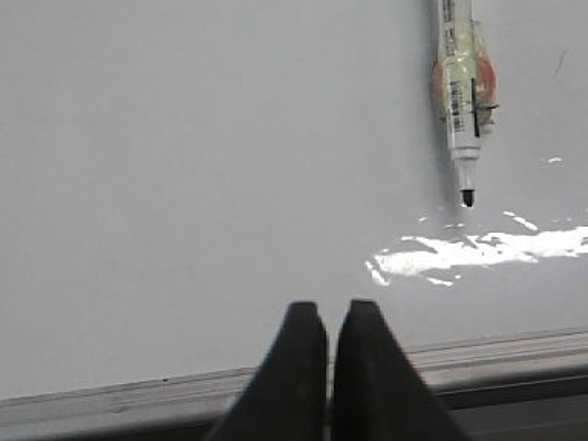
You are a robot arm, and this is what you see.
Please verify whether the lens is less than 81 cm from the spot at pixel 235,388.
yes
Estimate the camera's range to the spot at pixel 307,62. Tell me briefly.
The camera sees the spot at pixel 307,62 at a depth of 36.4 cm.
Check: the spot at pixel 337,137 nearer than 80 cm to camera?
yes
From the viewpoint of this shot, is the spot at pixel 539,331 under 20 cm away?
no
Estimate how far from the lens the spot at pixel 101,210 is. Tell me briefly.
The spot at pixel 101,210 sits 35.6 cm from the camera.
